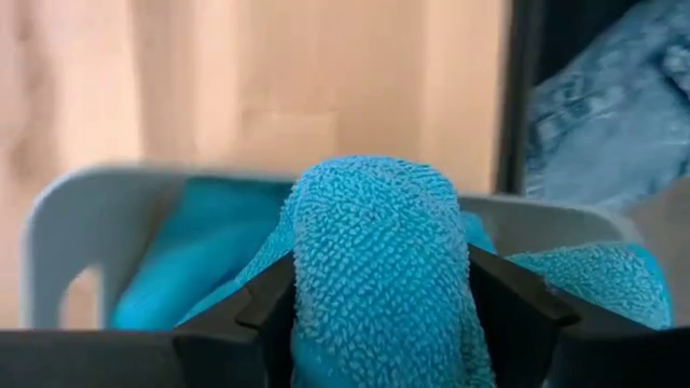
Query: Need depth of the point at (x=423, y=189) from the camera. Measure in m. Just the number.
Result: 0.089
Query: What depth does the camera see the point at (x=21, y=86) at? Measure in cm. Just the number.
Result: 15.3
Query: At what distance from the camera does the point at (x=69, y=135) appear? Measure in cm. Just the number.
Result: 15.9
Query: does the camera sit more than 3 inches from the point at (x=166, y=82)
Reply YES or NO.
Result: YES
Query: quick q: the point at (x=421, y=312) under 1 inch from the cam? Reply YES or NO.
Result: NO
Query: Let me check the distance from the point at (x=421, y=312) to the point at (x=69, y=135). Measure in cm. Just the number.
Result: 17.5
